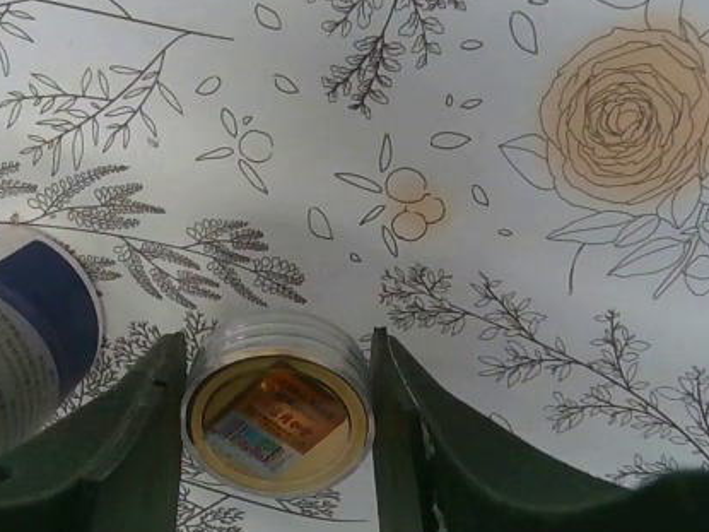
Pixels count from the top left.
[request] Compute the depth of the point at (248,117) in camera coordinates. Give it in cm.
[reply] 16
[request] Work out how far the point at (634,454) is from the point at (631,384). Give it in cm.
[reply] 2
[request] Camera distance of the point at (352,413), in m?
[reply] 0.10
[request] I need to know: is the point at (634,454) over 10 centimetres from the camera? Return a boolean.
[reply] true
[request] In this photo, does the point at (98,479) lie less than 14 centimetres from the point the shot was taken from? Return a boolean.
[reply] true
